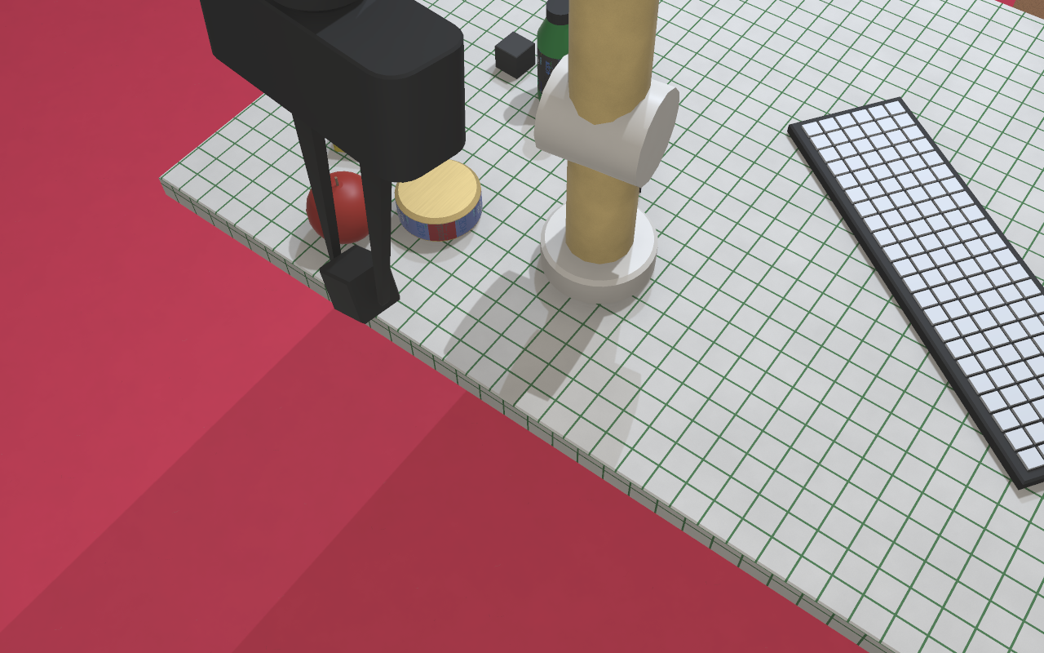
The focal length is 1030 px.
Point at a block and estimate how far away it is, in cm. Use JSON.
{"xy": [515, 55], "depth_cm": 111.8}
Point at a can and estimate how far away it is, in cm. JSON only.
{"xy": [440, 202], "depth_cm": 99.7}
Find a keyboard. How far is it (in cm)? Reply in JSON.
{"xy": [941, 268], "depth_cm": 96.3}
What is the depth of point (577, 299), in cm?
96.5
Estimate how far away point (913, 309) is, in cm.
94.1
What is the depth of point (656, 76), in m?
1.140
